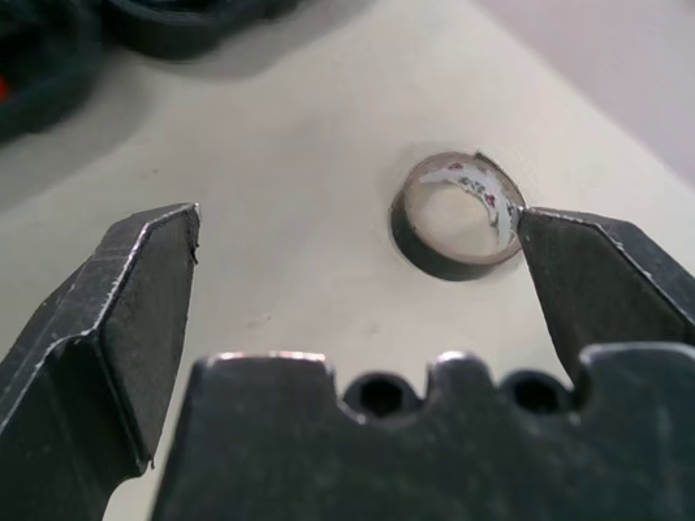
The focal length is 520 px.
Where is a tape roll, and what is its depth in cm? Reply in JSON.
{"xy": [474, 175], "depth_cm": 20.8}
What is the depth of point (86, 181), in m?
0.176
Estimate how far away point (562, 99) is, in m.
0.259
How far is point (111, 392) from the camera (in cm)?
6.1
